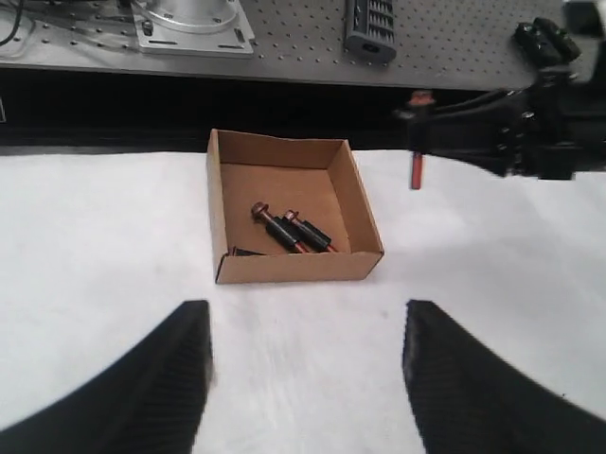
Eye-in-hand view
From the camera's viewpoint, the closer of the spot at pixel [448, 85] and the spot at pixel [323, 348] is the spot at pixel [323, 348].
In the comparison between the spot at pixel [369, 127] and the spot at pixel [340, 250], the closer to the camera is the spot at pixel [340, 250].
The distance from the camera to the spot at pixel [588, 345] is 505 mm.
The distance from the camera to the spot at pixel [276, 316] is 423 mm.
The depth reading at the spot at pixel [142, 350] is 88 mm.
